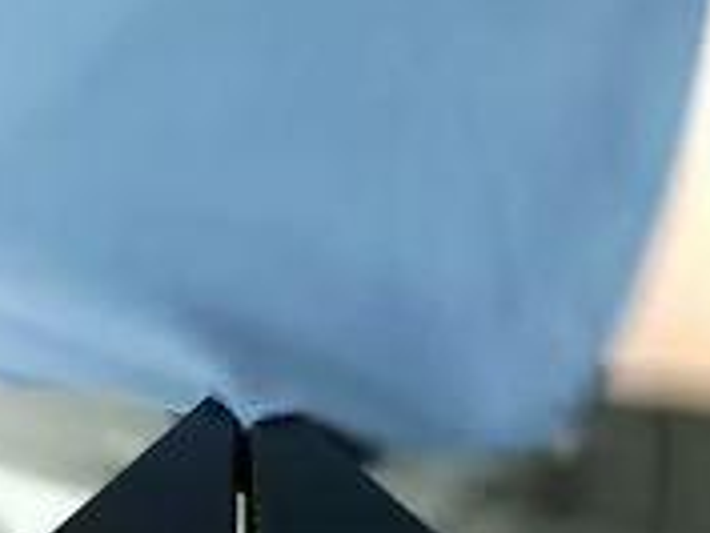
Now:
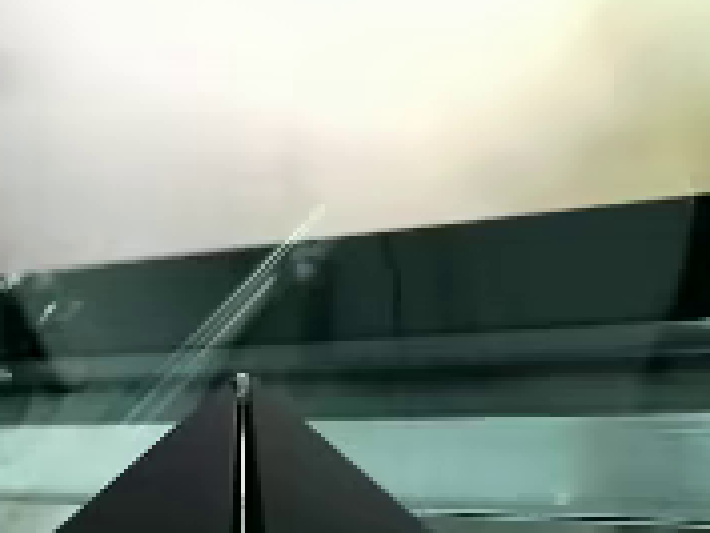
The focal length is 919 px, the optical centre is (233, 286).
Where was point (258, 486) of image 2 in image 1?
on the gripper
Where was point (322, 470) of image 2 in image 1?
on the gripper
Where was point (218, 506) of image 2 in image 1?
on the gripper
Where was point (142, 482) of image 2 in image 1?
on the gripper
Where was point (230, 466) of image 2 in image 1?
on the gripper
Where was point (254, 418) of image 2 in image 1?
on the gripper
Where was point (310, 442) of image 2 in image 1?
on the gripper
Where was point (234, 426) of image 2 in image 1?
on the gripper
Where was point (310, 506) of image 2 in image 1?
on the gripper
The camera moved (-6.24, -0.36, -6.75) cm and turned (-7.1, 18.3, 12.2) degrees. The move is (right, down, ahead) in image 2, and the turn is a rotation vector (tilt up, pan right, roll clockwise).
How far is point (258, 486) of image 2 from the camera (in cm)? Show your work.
In image 1: it moves with the camera, so can't triangulate
Estimated depth ≈ 15.9 cm
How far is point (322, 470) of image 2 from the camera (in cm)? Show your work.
In image 1: it moves with the camera, so can't triangulate
Estimated depth ≈ 15.1 cm
